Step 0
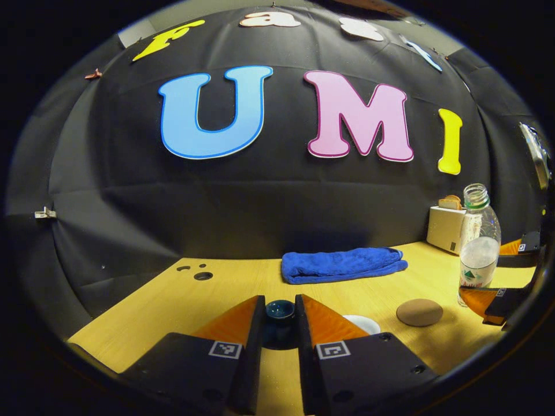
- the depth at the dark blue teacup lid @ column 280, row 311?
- 4.6 inches
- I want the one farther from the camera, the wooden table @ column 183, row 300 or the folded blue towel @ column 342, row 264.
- The folded blue towel
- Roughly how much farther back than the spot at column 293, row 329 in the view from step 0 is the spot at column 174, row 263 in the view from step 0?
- 17.9 inches
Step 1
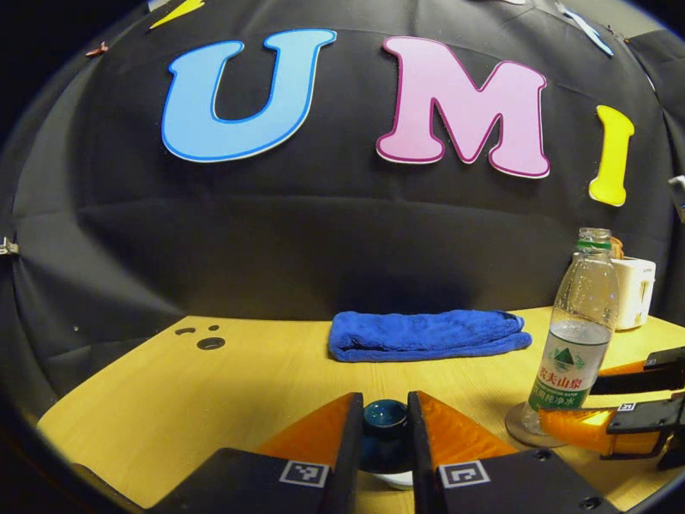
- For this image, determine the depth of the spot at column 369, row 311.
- 20.5 inches
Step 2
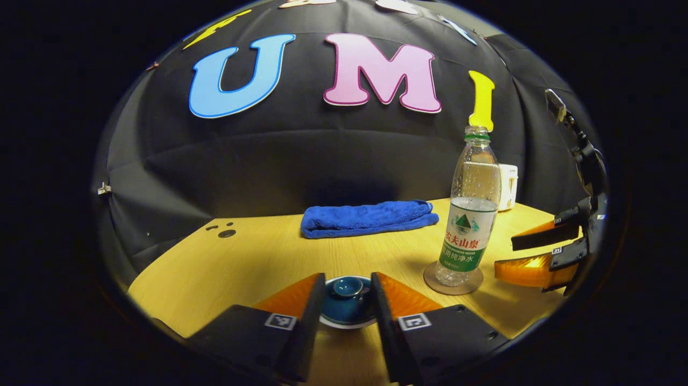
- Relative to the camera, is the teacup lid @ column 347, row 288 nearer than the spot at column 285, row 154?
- Yes
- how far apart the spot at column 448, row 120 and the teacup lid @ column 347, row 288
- 21.7 inches
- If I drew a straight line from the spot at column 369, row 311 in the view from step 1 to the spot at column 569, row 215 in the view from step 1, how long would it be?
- 19.1 inches
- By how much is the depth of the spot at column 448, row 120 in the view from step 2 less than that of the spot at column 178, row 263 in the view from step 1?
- 3.3 inches
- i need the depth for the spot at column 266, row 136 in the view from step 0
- 16.7 inches
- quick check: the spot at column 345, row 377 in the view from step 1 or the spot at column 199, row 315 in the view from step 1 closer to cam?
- The spot at column 345, row 377 in the view from step 1
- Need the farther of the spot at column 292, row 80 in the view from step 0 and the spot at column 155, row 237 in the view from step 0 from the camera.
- The spot at column 155, row 237 in the view from step 0
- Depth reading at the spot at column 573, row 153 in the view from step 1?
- 14.4 inches
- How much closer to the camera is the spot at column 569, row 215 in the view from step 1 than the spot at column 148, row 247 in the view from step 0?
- 3.8 inches
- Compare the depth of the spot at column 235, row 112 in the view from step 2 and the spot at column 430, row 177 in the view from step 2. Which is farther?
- The spot at column 430, row 177 in the view from step 2
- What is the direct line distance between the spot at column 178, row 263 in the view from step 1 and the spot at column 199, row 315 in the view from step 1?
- 6.1 inches
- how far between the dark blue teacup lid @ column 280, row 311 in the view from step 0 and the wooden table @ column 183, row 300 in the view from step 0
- 12.2 inches
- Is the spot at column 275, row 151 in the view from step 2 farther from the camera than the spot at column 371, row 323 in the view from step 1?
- No
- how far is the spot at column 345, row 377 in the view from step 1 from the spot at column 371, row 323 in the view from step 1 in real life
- 6.6 inches
